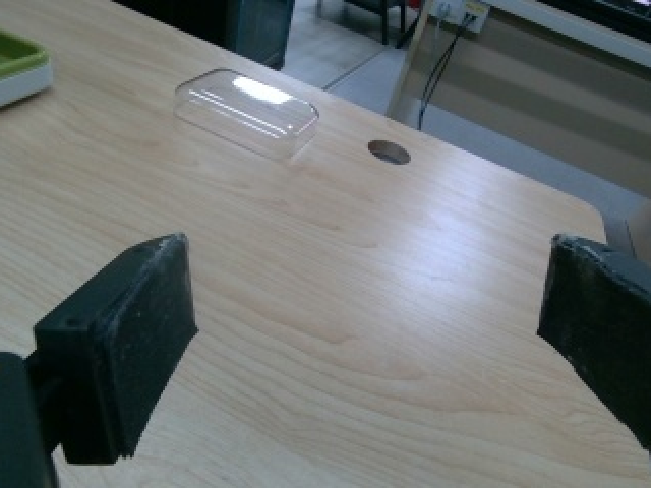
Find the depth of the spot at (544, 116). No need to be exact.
~113 centimeters
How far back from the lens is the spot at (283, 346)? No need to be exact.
~27 centimeters
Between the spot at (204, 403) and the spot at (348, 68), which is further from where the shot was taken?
the spot at (348, 68)
